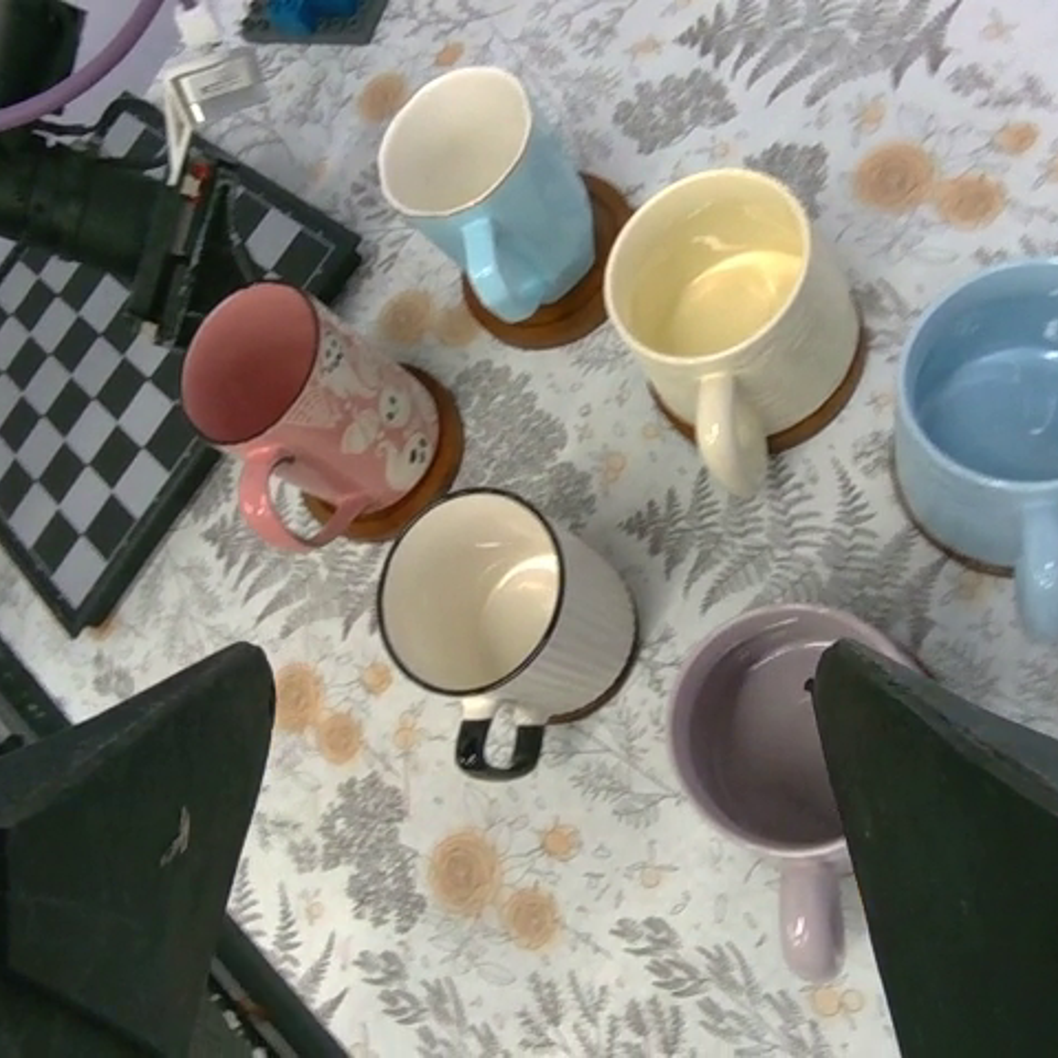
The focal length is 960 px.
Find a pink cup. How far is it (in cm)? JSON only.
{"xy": [303, 397], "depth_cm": 43.7}
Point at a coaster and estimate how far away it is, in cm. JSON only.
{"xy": [569, 318], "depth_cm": 52.8}
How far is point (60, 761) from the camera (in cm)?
9.4
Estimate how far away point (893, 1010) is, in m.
0.117
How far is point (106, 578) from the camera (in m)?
0.609
